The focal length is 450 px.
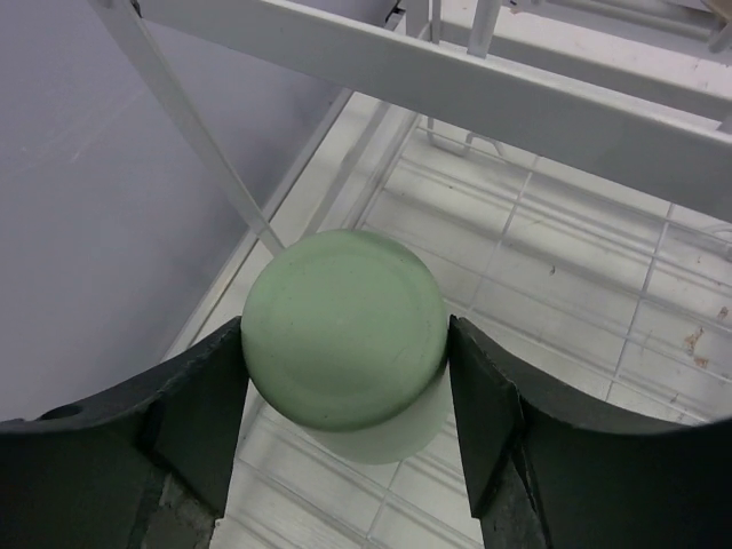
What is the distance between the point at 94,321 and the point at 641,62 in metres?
0.455

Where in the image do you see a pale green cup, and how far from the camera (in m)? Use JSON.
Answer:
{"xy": [343, 315], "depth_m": 0.126}

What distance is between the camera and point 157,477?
78 mm

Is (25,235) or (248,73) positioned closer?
(25,235)

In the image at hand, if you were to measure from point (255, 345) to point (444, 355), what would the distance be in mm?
54

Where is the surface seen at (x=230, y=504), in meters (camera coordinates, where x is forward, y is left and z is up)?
(0.275, 0.089, -0.141)

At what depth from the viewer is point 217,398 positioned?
0.109 m

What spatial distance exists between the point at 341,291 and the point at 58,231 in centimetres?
19.2

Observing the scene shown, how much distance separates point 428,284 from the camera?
0.435ft

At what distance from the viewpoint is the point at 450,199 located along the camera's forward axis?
336mm

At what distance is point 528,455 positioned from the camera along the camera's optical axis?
7.4 cm

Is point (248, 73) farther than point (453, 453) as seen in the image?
Yes

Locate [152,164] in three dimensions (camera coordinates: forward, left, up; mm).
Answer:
(271, 135, 70)

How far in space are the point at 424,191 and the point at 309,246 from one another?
218 millimetres

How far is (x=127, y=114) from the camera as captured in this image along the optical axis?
24.1 centimetres

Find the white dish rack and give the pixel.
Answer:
[549, 92]

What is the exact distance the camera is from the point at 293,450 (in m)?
0.284

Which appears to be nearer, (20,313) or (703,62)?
(20,313)

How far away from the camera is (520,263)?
312mm
